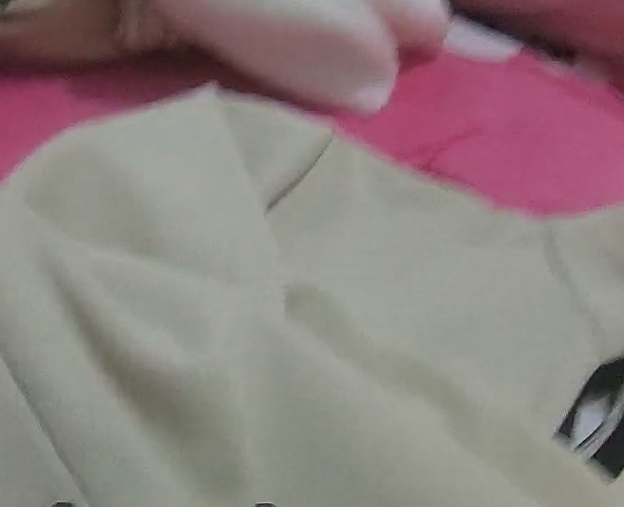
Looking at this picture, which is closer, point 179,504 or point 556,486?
point 179,504

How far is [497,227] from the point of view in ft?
1.003

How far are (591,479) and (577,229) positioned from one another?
0.491ft

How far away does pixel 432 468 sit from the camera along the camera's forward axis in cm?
15.1

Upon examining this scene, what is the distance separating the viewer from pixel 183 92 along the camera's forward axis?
1.232 feet

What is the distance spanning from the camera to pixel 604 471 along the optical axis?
0.221m

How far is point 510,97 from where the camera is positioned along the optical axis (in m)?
0.468

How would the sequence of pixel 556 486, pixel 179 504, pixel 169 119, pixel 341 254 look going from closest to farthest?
pixel 179 504 → pixel 556 486 → pixel 169 119 → pixel 341 254

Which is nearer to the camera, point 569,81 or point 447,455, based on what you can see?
point 447,455

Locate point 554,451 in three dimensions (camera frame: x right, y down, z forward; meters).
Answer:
(0.086, 0.063, 0.198)

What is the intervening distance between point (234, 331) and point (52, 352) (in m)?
0.049

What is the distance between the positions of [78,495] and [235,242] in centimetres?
10.2

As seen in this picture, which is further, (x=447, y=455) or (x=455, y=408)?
(x=455, y=408)

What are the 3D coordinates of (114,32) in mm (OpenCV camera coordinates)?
(-118, -146, 374)

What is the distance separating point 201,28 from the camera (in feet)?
1.136

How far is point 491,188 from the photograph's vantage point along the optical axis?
36.6 cm

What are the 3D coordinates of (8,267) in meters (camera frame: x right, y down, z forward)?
(-0.076, 0.002, 0.146)

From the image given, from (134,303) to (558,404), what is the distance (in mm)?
168

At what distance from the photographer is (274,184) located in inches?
11.01

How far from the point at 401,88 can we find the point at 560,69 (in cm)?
20.3

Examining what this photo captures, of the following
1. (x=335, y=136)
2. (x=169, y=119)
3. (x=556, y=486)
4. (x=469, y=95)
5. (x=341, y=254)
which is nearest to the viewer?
(x=556, y=486)

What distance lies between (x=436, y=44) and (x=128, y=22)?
24.5cm

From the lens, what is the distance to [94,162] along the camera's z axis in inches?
8.02
